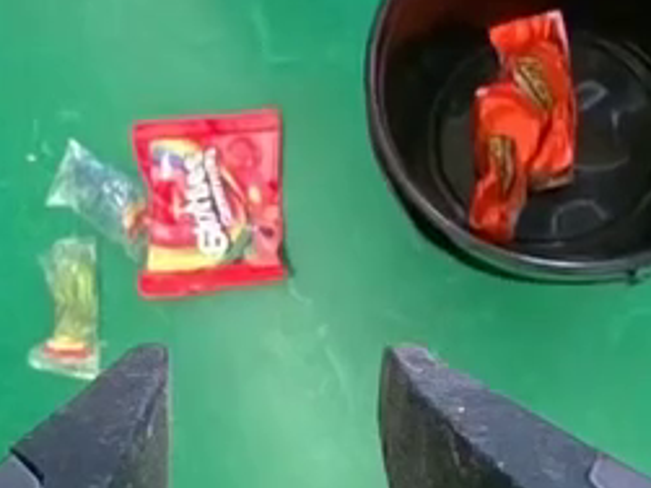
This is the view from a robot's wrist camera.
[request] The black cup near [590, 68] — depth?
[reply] The black cup near [590, 68] lies at roughly 0.420 metres from the camera.
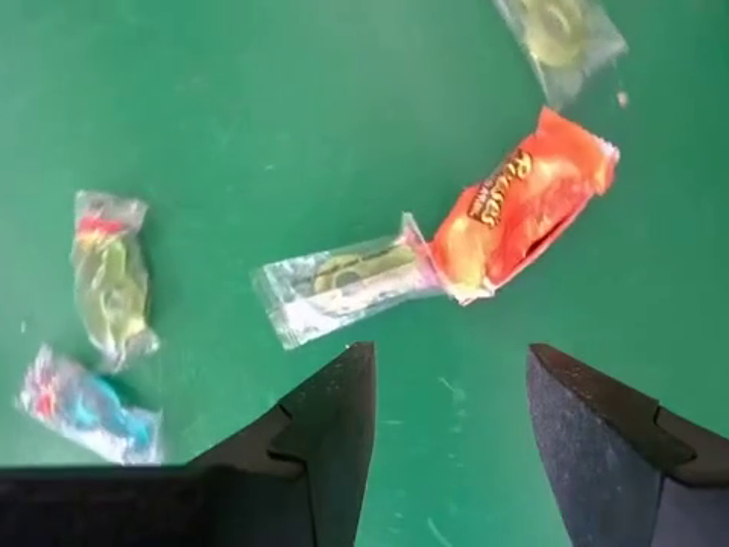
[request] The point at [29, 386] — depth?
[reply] The point at [29, 386] lies at roughly 0.237 metres from the camera.
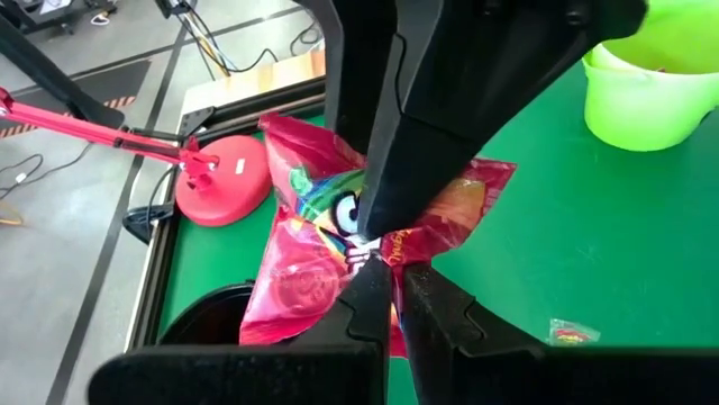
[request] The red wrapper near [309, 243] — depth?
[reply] The red wrapper near [309, 243] lies at roughly 0.118 metres from the camera.
